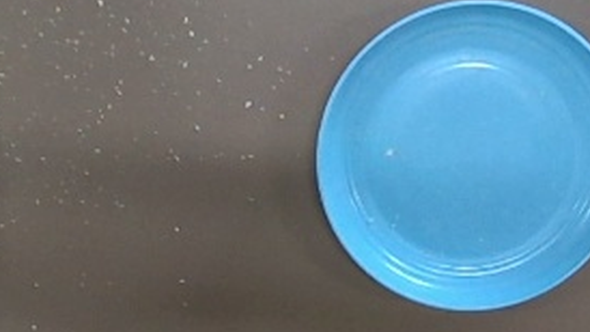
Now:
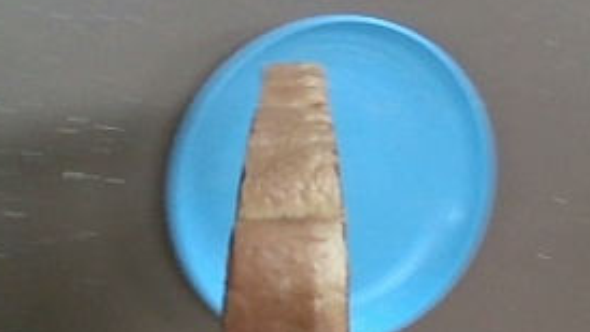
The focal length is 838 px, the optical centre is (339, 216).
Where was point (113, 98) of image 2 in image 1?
[291, 45]
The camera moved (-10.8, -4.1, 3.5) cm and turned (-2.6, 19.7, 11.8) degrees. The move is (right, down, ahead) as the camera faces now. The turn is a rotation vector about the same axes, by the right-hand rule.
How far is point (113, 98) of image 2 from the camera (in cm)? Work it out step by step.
Same point in image 1: (291, 45)
Lens distortion: small
Without the rotation = (291, 45) rotated by (2.6, -19.7, -11.8) degrees = (-60, 34)
Disparity in x = -60 - 113 = -173 px
Pixels from centre = -60 - 339 = -399 px
Depth = (focal length * move right - pixels from centre * move ahead) / disparity = (838 * (-10.8) - (-399) * 3.5) / (-173) = (-9050.4 - (-1396.5)) / (-173) = -7653.9 / (-173) = 44.2 cm
